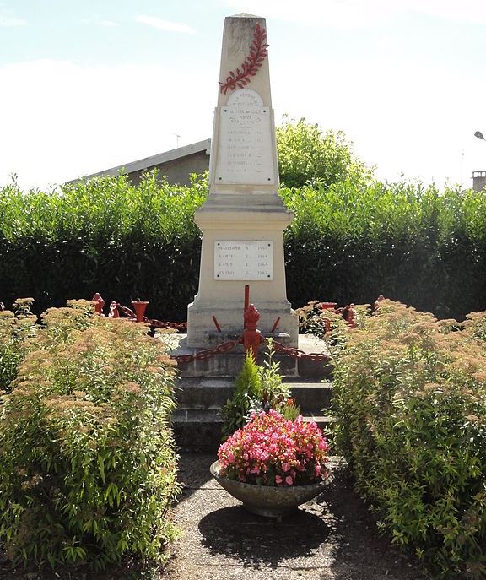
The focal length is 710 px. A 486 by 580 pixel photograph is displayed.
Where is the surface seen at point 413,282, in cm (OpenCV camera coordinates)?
(273, -12, 1132)

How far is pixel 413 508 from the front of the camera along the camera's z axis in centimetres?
394

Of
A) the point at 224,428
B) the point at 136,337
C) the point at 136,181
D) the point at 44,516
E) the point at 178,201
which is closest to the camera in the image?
the point at 44,516

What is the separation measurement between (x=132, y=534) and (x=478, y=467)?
6.20ft

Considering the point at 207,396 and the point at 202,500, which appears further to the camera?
the point at 207,396

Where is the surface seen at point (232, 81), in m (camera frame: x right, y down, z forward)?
(-0.12, -2.37, 8.05)

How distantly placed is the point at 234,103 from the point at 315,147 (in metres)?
14.4

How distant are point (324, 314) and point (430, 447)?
8.75 ft

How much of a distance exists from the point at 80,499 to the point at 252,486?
139 cm

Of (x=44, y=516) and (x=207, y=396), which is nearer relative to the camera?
(x=44, y=516)

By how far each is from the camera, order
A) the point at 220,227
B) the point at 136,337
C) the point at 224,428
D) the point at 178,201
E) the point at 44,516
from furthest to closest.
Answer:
the point at 178,201, the point at 220,227, the point at 224,428, the point at 136,337, the point at 44,516

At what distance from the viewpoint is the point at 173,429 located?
20.9ft

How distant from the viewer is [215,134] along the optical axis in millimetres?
8102

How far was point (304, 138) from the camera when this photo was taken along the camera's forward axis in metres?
22.5

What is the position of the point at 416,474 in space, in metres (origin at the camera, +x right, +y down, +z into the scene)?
(0.97, 1.04, 3.97)

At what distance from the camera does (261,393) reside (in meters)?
5.88

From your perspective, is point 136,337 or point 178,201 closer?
point 136,337

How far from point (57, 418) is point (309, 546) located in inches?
73.0

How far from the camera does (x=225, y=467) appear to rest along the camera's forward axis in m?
4.87

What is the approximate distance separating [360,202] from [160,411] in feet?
27.5

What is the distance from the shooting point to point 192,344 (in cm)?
798

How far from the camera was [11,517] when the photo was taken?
383cm

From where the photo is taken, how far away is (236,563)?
4.19 m
